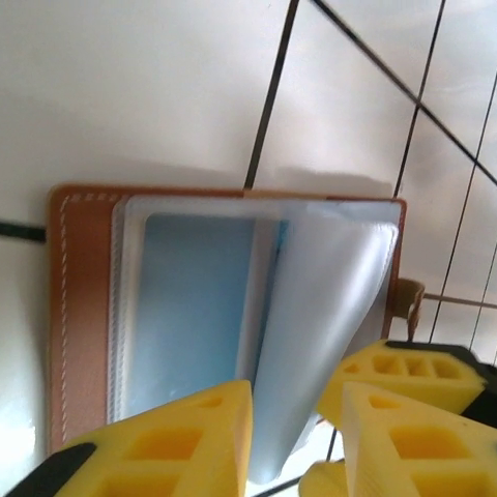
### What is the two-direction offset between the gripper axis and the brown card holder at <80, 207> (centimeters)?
To line the gripper up with the brown card holder at <80, 207> in its own frame, it should move 5.2 cm left and 3.8 cm up.

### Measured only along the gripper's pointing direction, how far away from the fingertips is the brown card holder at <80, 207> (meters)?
About 0.024 m, forward only.

